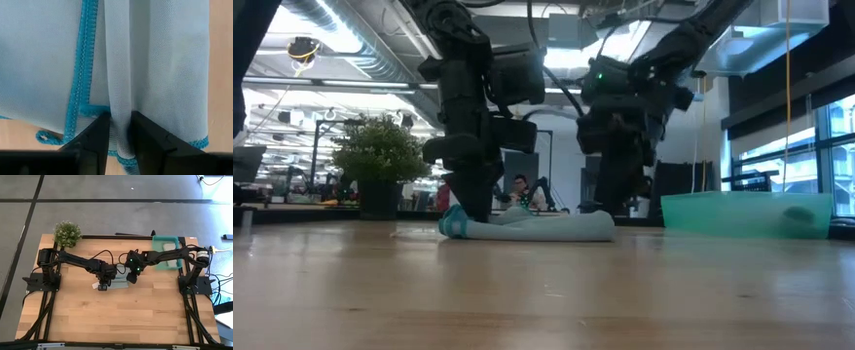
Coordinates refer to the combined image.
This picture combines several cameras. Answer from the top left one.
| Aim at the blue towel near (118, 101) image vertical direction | Up. |
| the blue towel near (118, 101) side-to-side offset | 0.003 m left. |
